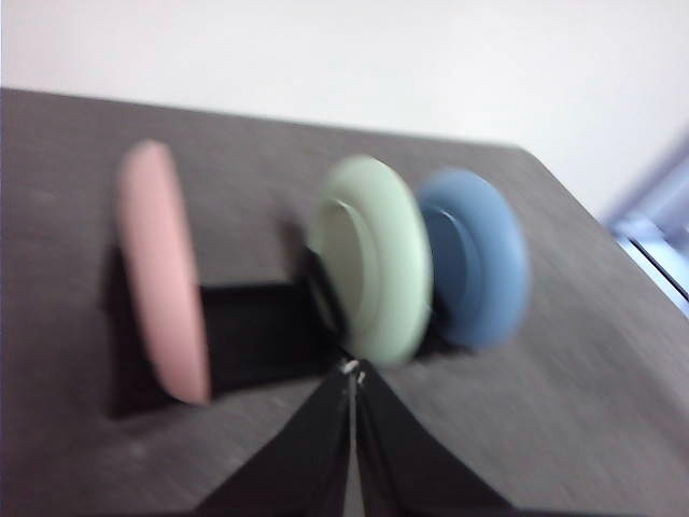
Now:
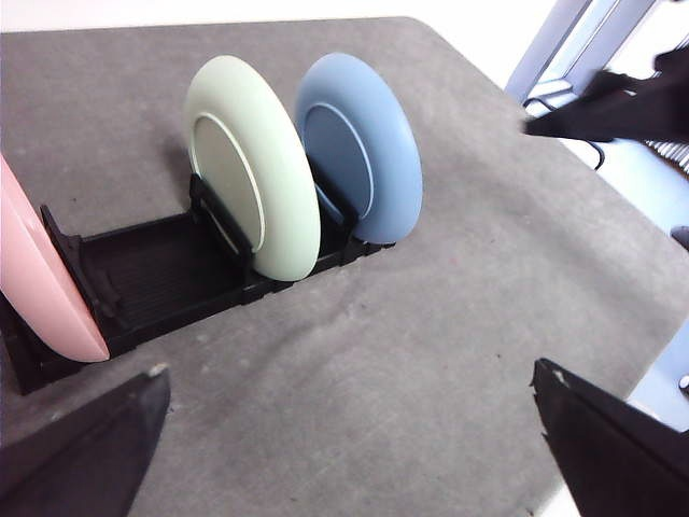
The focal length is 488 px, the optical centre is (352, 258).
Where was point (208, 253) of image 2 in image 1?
[303, 323]
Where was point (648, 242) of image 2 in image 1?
out of view
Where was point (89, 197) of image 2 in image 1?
[214, 253]
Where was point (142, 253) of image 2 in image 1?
[248, 311]
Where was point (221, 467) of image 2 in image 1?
out of view
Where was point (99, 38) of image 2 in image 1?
[247, 122]
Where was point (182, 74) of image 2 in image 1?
[308, 163]
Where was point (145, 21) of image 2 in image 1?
[287, 114]
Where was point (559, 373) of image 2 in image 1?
on the gripper
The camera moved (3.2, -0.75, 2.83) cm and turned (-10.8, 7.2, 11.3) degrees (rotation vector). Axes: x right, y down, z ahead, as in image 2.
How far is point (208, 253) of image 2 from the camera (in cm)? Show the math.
Same point in image 1: (303, 323)
Lens distortion: small
Corrected for the turn = (303, 323) rotated by (10.8, -7.2, -11.3) degrees = (246, 246)
Disparity in x = 246 − 208 = 38 px
Pixels from centre = 246 − 352 = -106 px
Depth = (focal length × move right − pixels from centre × move ahead) / disparity = (488 × 3.2 − (-106) × 2.83) / 38 = (1561.6 − (-299.98)) / 38 = 1861.58 / 38 = 49.0 cm
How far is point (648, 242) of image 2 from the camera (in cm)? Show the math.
Same point in image 1: out of view, so can't triangulate
Depth by eye ≈ 82.2 cm
